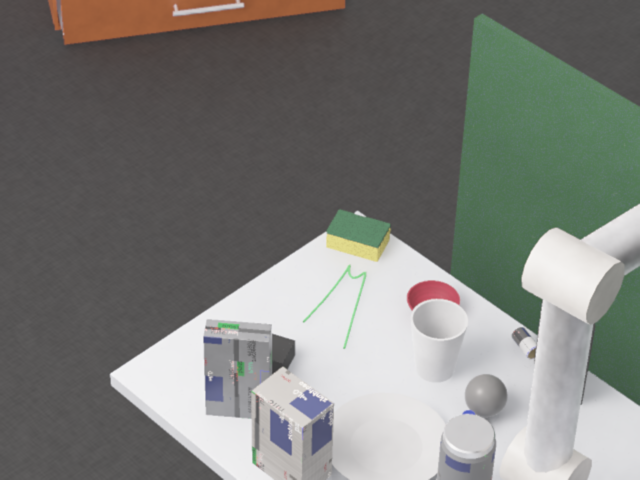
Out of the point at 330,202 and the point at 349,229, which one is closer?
the point at 349,229

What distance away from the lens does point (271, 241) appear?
13.535 ft

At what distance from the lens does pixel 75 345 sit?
3.892 meters

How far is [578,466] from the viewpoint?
265.3cm

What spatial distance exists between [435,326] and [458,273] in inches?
26.01

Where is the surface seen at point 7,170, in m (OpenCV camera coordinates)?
(-0.696, -0.155, 4.275)

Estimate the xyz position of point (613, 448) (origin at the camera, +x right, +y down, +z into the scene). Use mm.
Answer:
(447, 318, 2926)

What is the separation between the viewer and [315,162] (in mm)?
4316

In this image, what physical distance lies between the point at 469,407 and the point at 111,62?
1.900 metres

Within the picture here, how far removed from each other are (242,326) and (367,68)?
5.938ft

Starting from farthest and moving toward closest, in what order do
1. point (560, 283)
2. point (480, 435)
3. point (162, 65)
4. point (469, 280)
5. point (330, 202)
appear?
point (162, 65)
point (330, 202)
point (469, 280)
point (480, 435)
point (560, 283)

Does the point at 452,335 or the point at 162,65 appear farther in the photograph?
the point at 162,65

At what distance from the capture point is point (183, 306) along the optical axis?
397.8cm

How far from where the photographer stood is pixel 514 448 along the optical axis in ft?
8.786

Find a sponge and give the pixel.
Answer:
(358, 235)

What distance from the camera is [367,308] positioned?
3133 millimetres

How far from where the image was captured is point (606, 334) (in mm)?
3432

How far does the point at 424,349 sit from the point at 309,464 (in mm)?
286

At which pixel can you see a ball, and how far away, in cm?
(486, 395), 292.1 cm
